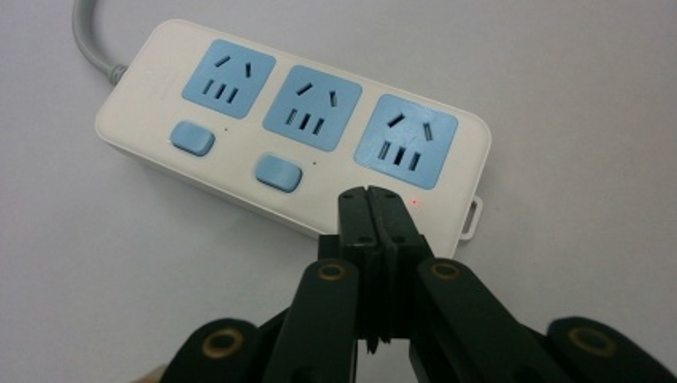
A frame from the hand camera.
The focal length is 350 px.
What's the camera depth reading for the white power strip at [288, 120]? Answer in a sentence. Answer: The white power strip at [288, 120] appears at a camera distance of 14.8 centimetres.
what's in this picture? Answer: a black gripper is reaching toward a white power strip with blue sockets and switches on a plain pale surface.
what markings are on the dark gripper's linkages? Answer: they have brassy ring-shaped circles at the joints.
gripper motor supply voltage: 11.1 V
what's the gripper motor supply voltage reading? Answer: 11.1 V
